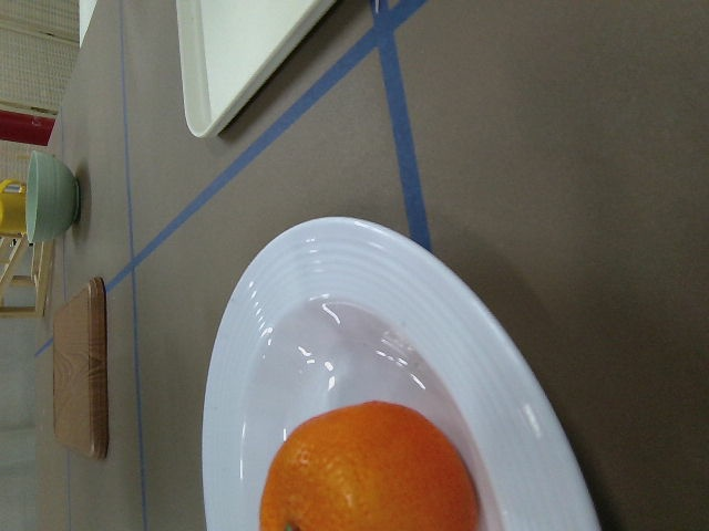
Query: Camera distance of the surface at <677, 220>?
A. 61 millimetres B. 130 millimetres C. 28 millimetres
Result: B
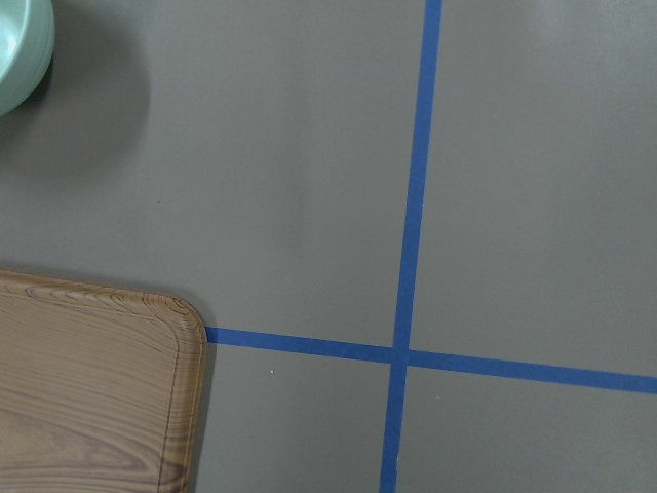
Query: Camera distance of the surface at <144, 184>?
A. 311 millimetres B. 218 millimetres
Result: A
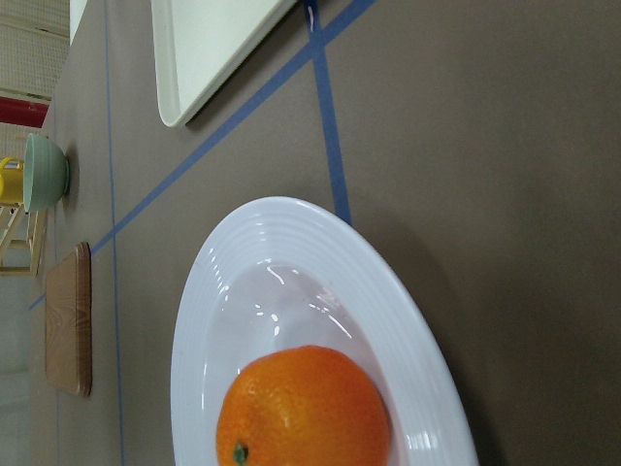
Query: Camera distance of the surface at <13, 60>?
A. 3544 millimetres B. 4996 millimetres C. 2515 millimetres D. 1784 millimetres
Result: D
